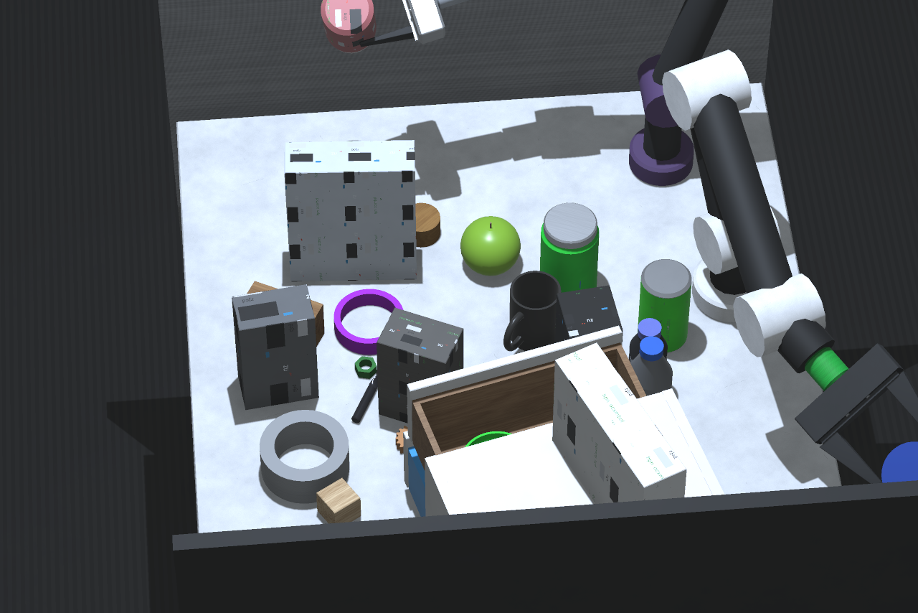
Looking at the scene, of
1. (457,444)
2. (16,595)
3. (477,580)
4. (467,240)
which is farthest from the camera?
(16,595)

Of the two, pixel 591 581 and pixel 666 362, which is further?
pixel 666 362

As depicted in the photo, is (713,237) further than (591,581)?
Yes

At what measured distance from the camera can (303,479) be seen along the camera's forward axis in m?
4.39

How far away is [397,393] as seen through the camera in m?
4.47

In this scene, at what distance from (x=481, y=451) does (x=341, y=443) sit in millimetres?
320

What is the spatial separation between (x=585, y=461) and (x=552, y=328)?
49.6 cm

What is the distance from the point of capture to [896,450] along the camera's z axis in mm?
4225

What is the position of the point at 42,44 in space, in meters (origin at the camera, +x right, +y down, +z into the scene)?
(-0.741, -0.465, 6.189)

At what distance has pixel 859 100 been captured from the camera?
20.024 ft

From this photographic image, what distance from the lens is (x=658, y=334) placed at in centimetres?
444.1

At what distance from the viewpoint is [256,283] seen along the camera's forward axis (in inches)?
180.40

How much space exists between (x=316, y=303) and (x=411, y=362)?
0.693 feet

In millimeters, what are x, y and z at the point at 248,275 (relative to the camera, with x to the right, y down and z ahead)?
(-283, -42, 4670)

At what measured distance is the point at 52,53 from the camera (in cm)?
617.6

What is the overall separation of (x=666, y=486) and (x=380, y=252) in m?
0.79

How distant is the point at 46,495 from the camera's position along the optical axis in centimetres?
556.0

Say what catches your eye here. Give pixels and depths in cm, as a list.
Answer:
- nut (365, 362): 456.7 cm
